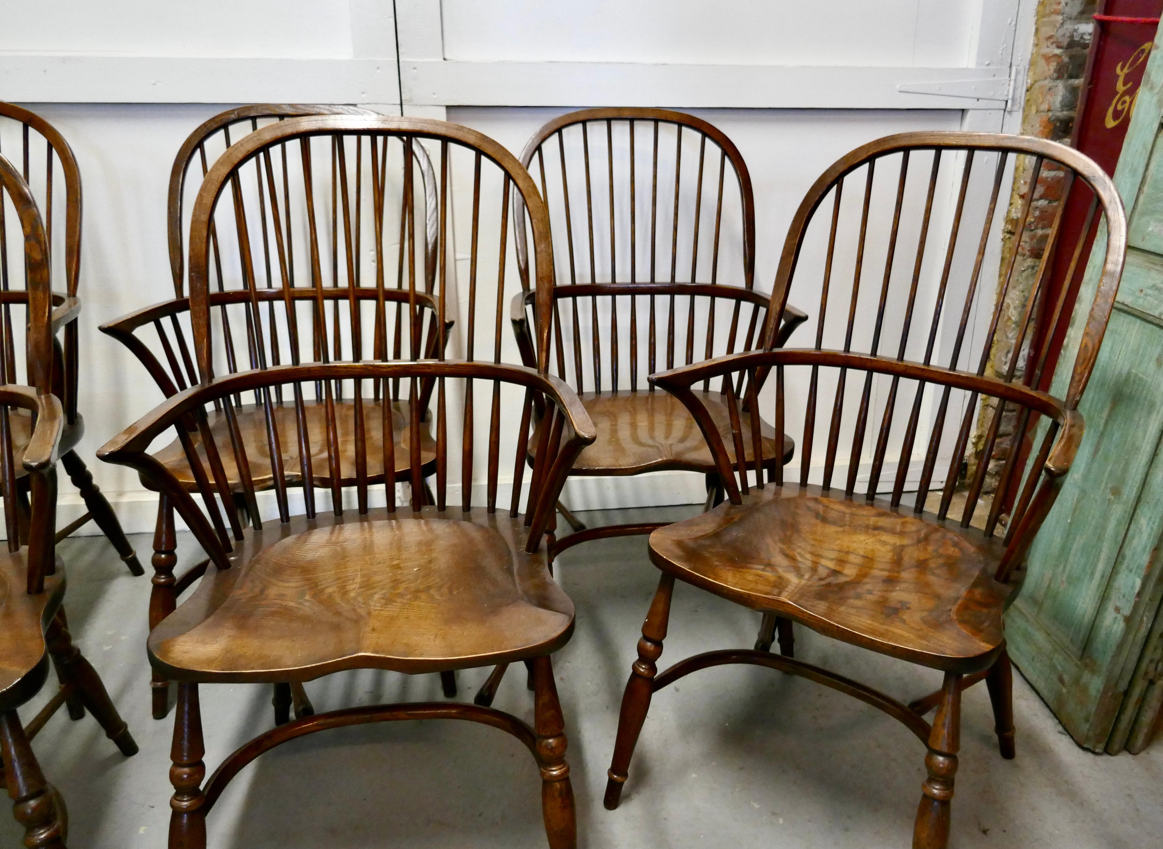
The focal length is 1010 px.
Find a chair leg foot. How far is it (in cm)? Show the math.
Pixel: (637, 691)
Endpoints: (609, 809), (668, 574)
Apparent span = √((668 − 609)² + (809 − 574)²) = 242 px
Physical span ≈ 34.0 cm
Depth = focal length × physical span / apparent span = 1010 × 34.0 / 242 = 141.9 cm
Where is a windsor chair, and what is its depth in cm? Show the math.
Pixel: (176, 327)
Endpoints: (162, 714), (297, 104)
Apparent span = √((297 − 162)² + (714 − 104)²) = 625 px
Physical span ≈ 108.7 cm
Depth = focal length × physical span / apparent span = 1010 × 108.7 / 625 = 175.7 cm
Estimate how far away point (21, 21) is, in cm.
187.8
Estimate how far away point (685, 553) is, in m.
1.360
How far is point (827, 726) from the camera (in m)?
1.642
